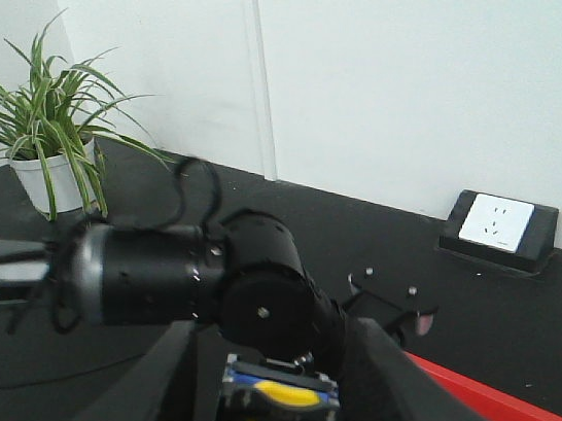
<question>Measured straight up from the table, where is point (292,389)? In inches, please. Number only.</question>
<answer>14.9</answer>
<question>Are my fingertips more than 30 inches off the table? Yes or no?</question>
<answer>no</answer>
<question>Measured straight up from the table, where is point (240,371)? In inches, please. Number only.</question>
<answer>15.0</answer>
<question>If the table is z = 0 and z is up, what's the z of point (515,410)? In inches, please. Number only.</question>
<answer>1.4</answer>
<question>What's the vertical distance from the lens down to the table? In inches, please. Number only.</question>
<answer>18.4</answer>
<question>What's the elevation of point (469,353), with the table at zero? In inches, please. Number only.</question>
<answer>0.0</answer>
